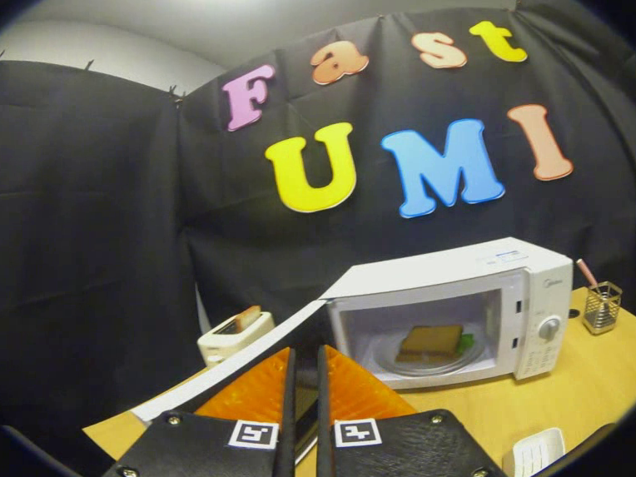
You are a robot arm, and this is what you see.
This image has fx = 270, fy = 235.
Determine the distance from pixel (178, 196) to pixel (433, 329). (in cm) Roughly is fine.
About 107 cm
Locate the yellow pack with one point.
I'd need a view that shows the yellow pack, and this one doesn't.
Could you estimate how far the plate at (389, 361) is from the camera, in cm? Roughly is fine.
About 48 cm
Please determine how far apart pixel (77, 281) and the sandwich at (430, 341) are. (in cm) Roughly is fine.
About 98 cm
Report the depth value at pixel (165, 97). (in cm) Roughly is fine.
About 102 cm
